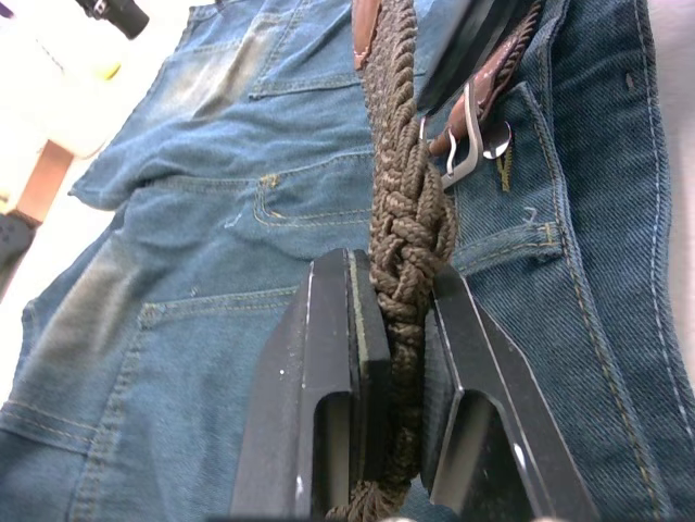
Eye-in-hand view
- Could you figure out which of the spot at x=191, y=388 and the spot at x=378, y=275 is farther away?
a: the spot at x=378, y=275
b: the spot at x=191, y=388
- b
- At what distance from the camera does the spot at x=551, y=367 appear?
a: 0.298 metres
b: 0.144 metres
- b
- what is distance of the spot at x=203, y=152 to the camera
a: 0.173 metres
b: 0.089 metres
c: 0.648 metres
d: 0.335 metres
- d
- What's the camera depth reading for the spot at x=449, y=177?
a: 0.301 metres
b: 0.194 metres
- b
